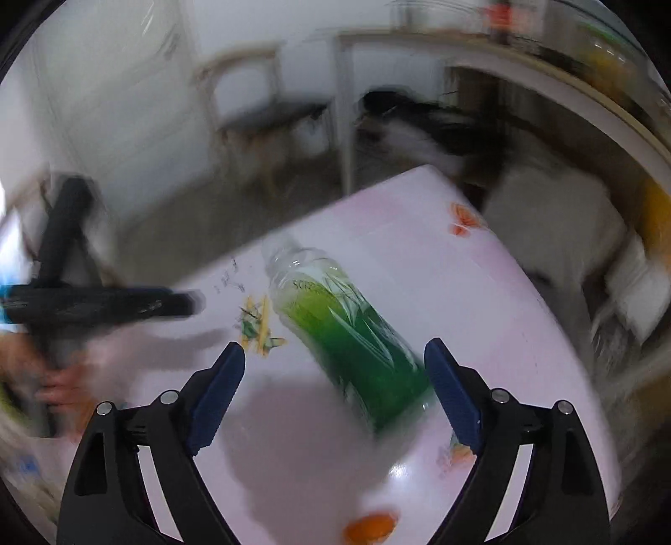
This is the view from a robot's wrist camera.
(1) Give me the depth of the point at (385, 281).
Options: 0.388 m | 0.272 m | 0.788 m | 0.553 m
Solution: 0.272 m
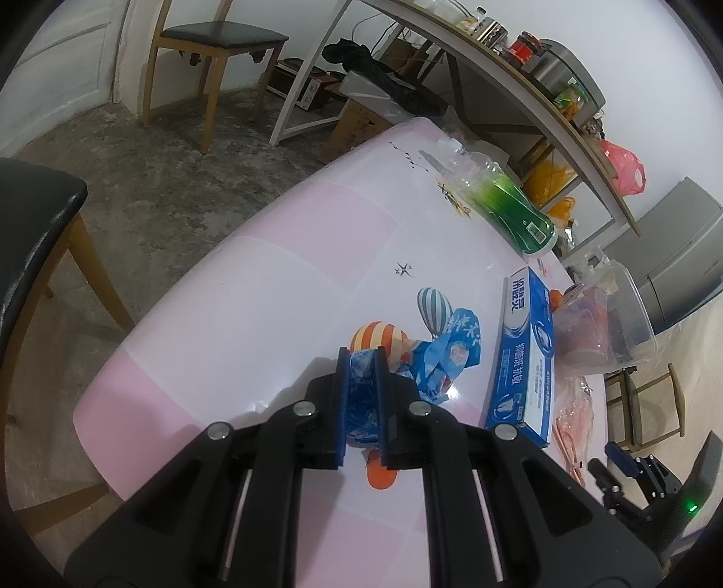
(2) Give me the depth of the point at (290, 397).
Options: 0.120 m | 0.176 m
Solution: 0.120 m
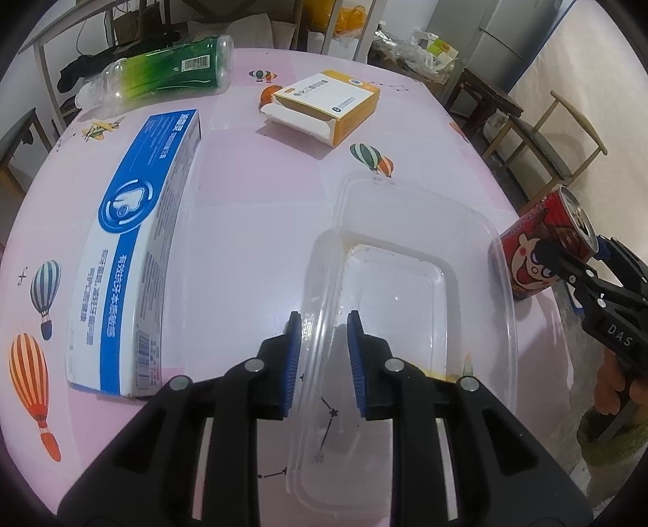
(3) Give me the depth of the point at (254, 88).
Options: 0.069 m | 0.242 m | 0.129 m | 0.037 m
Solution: 0.242 m
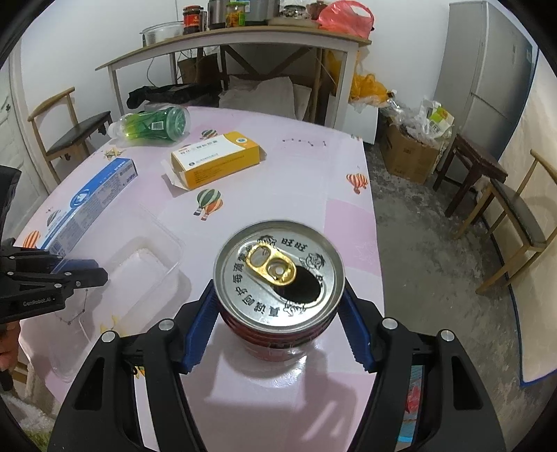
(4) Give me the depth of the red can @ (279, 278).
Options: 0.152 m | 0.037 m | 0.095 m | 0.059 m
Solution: 0.095 m
